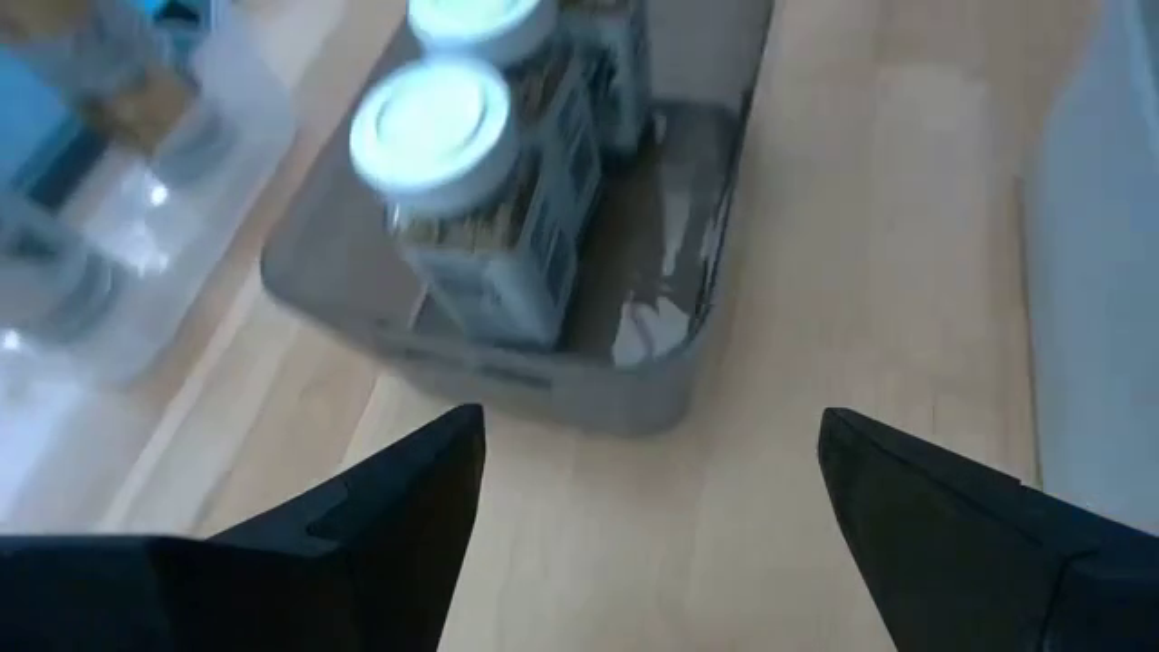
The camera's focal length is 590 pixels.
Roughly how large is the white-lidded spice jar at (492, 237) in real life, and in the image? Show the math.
Real size ≈ 11.1 cm
Edges: (398, 69), (552, 344)
Size in pixels = √((552 − 398)² + (344 − 69)²) = 315 px
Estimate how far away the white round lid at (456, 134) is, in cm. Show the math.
Real size ≈ 4.4 cm
Edges: (352, 152), (513, 125)
Size in pixels = √((513 − 352)² + (152 − 125)²) = 163 px
Distance from the camera = focal length × real size ÷ size in pixels = 590 × 4.4 ÷ 163 = 15.9 cm
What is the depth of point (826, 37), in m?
0.301
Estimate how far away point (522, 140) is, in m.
0.178
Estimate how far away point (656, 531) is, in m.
0.203
